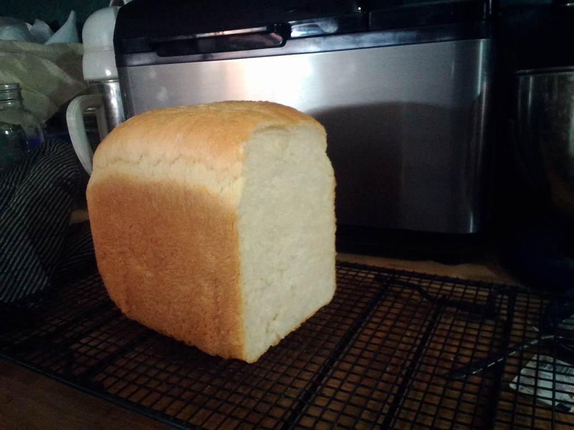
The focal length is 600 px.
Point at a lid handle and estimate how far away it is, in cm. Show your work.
Location: (221, 41)
Edges: (151, 47), (289, 33)
Size in the image = √((289 − 151)² + (47 − 33)²) = 139 px
True size ≈ 12.3 cm
Distance = focal length × true size / size in the image = 600 × 12.3 / 139 = 53.1 cm
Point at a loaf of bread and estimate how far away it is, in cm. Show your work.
Location: (215, 223)
Edges: (139, 115), (291, 331)
Size in the image = √((291 − 139)² + (331 − 115)²) = 264 px
True size ≈ 18.0 cm
Distance = focal length × true size / size in the image = 600 × 18.0 / 264 = 40.9 cm
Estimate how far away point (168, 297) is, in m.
0.423
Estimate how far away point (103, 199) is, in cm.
45.3
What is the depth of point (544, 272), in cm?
46.1
